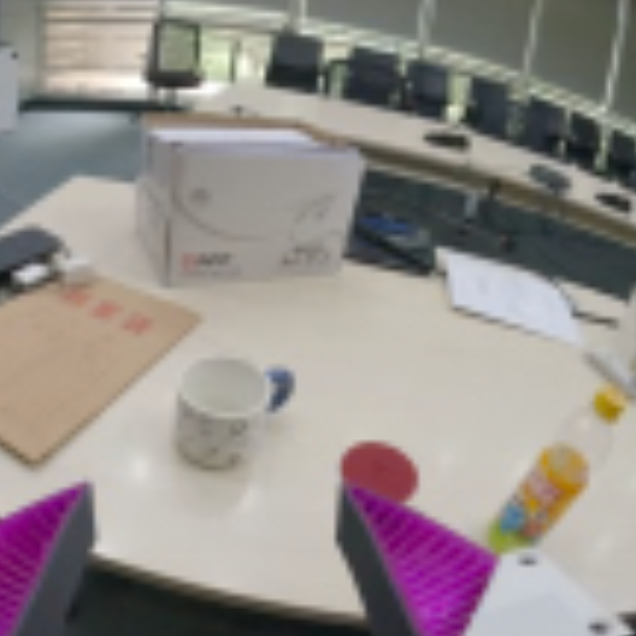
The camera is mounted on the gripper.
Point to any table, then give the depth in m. (279, 515), 0.48 m
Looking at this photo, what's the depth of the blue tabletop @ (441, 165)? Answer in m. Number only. Not visible
